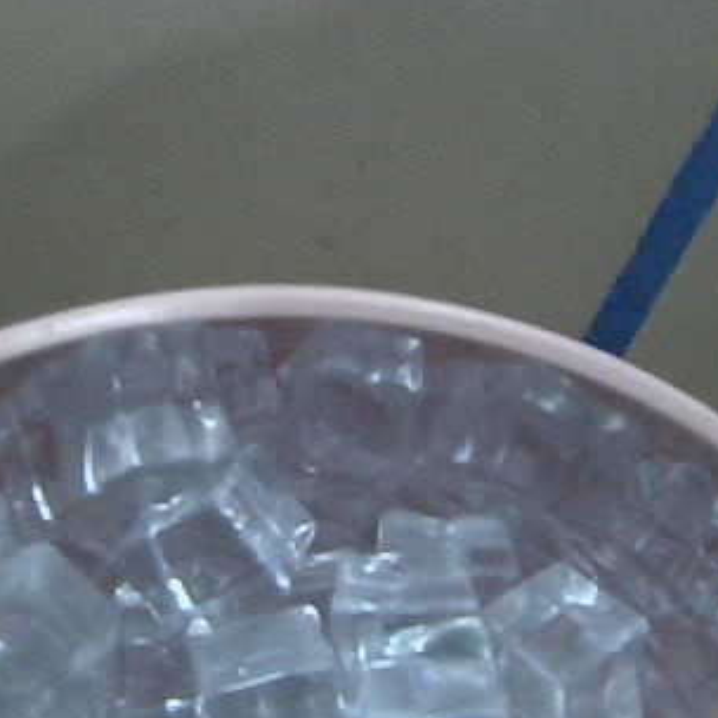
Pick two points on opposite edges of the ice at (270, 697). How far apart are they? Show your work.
True span: about 2.2 cm
Endpoints: (200, 704), (337, 691)
Span in the image = sqrt((337 - 200)^2 + (704 - 691)^2) = 138 px
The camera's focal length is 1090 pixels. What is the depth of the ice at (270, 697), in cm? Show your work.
Depth = focal length * true span / span in the image = 1090 * 2.2 / 138 = 17.4 cm
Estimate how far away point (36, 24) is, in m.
0.218
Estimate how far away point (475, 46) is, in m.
0.223
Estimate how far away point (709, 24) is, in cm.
22.5
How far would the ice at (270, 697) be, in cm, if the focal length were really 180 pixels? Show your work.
Depth = focal length * true span / span in the image = 180 * 2.2 / 138 = 2.9 cm
